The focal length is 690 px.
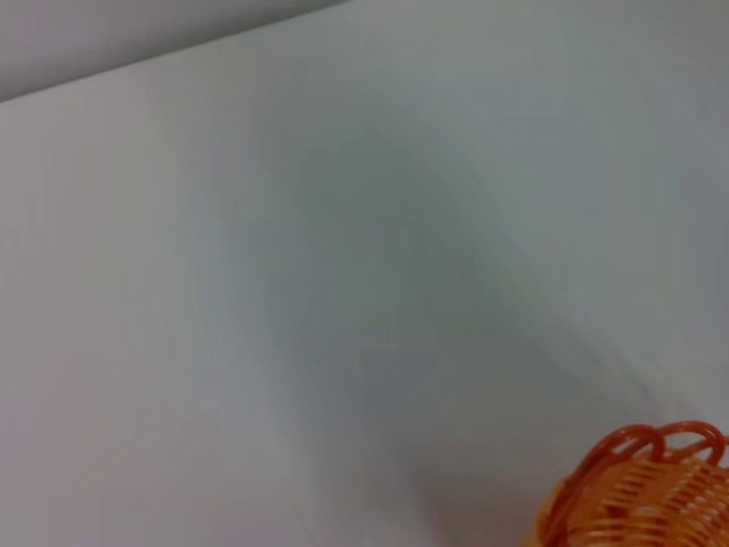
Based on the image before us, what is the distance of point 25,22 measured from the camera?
28.1cm

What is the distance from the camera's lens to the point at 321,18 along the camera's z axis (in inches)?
14.53

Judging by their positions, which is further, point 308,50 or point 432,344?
point 308,50

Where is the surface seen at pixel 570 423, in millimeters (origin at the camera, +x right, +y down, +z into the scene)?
(92, 64, 303)

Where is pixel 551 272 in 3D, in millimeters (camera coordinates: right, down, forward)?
(94, -2, 337)

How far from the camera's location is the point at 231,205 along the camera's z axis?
1.009ft

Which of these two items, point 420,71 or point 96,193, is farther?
point 420,71

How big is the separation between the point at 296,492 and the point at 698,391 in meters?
0.197

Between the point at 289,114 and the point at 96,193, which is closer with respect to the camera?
the point at 96,193

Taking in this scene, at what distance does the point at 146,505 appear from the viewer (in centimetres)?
24.6

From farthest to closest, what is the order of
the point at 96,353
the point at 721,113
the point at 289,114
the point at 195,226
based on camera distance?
the point at 721,113 > the point at 289,114 > the point at 195,226 > the point at 96,353

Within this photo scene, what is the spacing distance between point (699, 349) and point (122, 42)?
0.306m

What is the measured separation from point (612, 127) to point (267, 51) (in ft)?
0.639

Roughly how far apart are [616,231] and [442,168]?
97 millimetres

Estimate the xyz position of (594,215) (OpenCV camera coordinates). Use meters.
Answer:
(0.122, -0.031, 0.360)

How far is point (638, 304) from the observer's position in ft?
1.121

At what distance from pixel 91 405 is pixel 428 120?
0.212 m

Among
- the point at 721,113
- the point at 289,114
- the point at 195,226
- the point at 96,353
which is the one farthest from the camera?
the point at 721,113

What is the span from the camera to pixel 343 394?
0.924ft

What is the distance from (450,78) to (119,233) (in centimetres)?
19.4

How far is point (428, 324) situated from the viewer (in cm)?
30.7

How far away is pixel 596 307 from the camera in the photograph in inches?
13.18

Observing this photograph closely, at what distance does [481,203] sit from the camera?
34.4cm
